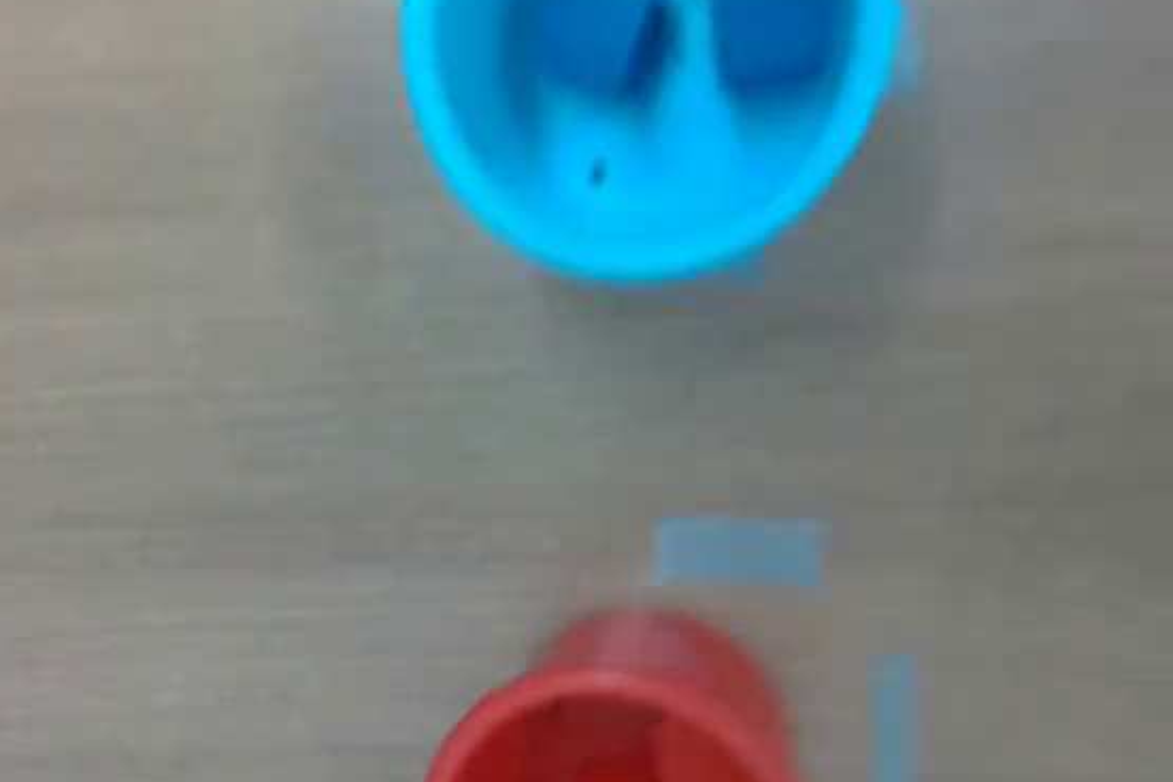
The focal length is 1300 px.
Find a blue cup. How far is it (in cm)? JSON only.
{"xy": [669, 186], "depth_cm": 33.5}
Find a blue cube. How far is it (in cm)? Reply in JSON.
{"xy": [599, 22], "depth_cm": 32.4}
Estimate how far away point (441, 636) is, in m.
0.39
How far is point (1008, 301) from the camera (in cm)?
33.0
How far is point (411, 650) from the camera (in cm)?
39.1
